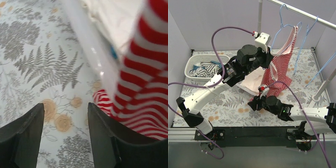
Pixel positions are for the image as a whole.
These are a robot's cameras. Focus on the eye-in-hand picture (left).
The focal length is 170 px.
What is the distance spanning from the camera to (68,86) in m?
0.287

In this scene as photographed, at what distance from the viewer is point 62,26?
1.120 ft

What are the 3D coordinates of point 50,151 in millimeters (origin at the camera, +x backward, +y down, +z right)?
(-255, 107, -54)

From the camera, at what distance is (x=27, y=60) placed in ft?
1.107

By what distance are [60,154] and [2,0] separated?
44.8cm

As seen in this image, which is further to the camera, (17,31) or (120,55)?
(17,31)

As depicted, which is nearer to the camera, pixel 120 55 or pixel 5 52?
pixel 120 55

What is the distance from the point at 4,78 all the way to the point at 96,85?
0.205m

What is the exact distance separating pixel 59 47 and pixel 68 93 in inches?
4.02

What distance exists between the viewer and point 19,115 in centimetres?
29.6

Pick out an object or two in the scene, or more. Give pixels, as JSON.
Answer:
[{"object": "hem", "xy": [161, 80]}]

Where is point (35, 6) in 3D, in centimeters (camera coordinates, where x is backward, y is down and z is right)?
(-39.2, -18.8, -11.8)

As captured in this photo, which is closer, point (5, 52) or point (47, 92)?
point (47, 92)

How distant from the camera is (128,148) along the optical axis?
0.053 meters

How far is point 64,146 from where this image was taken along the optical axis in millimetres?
252

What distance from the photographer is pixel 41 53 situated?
1.091ft

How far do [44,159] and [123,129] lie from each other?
20.9 centimetres

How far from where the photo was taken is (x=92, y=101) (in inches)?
10.40
